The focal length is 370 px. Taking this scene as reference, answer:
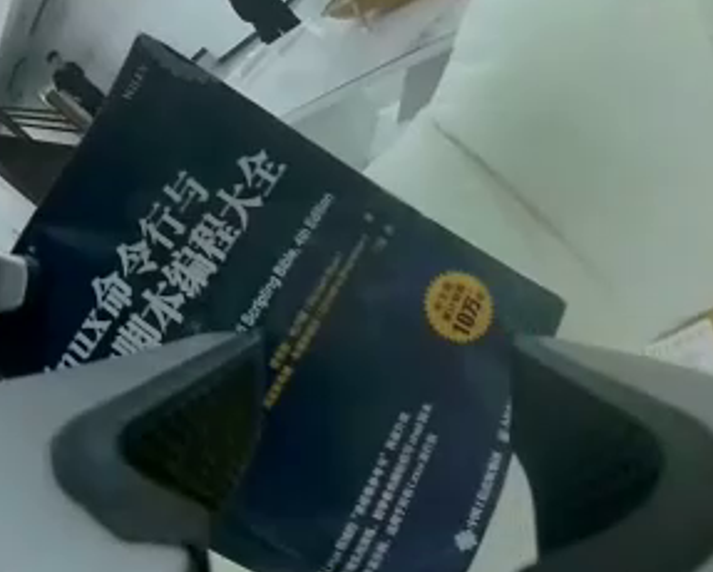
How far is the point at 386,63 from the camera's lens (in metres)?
0.391

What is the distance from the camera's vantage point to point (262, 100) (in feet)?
2.001

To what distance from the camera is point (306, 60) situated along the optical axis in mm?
588

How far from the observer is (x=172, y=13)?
3.840m

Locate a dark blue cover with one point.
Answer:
[281,327]

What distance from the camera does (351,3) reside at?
442 millimetres

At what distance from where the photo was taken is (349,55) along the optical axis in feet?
1.562
